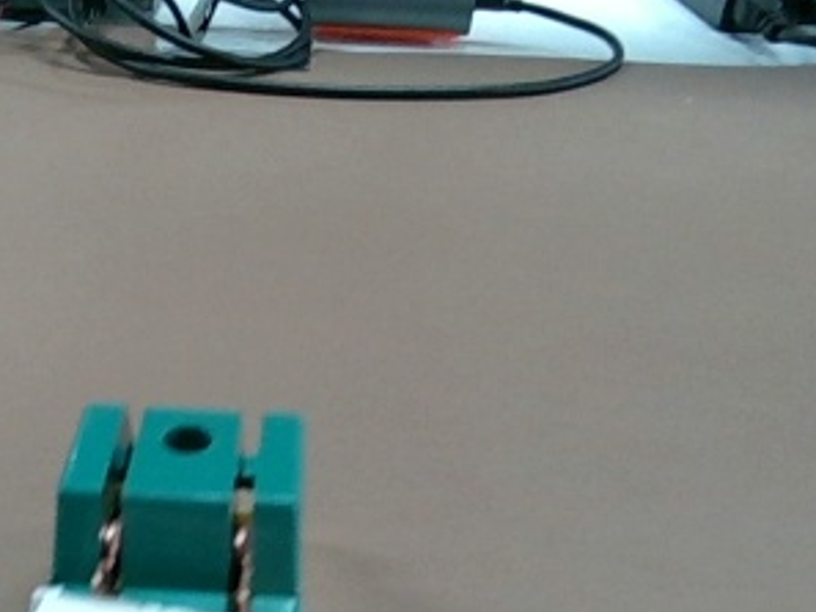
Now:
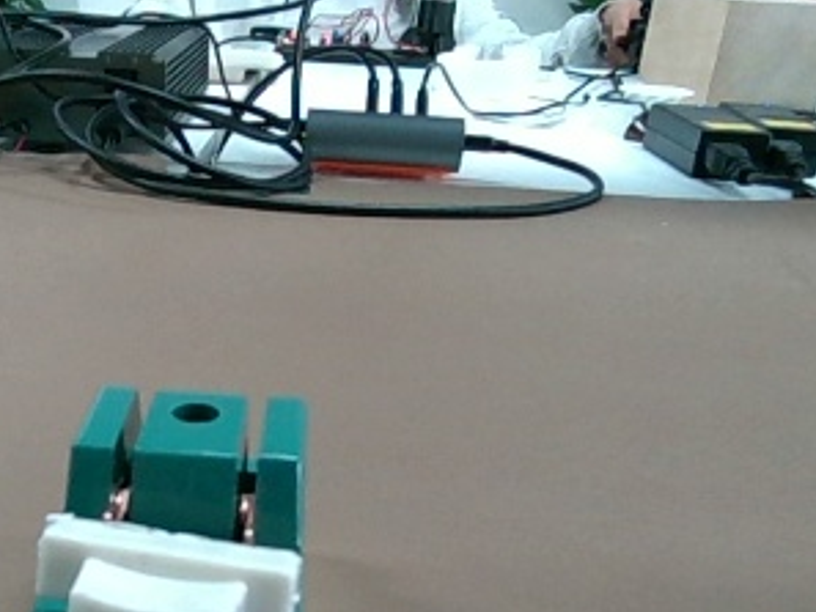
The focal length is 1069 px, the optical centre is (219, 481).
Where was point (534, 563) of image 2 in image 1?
[540, 547]
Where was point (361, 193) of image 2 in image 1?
[363, 67]
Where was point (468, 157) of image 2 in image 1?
[479, 18]
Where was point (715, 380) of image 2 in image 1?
[735, 306]
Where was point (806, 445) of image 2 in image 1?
out of view
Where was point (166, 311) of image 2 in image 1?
[158, 233]
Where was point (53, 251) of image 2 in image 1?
[37, 156]
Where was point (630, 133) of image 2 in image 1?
out of view
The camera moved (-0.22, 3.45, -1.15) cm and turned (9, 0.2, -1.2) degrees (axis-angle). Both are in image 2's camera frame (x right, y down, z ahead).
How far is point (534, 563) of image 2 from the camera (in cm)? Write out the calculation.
In image 1: (540, 547)
Lens distortion: small
Without the rotation = (540, 547) rotated by (-9, -0.2, 1.2) degrees = (540, 725)
Disparity in y = 725 − 563 = 162 px
Pixels from centre = 725 − 481 = 244 px
Depth = (focal length × move down − pixels from centre × move ahead) / disparity = (1069 × 3.45 − 244 × (-1.15)) / 162 = (3688.05 − (-280.6)) / 162 = 3968.65 / 162 = 24.5 cm
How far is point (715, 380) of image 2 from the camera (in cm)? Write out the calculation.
In image 1: (735, 306)
Lens distortion: small
Without the rotation = (735, 306) rotated by (-9, -0.2, 1.2) degrees = (726, 486)
Disparity in y = 486 − 380 = 106 px
Pixels from centre = 486 − 481 = 5 px
Depth = (focal length × move down − pixels from centre × move ahead) / disparity = (1069 × 3.45 − 5 × (-1.15)) / 106 = (3688.05 − (-5.75)) / 106 = 3693.8 / 106 = 34.8 cm
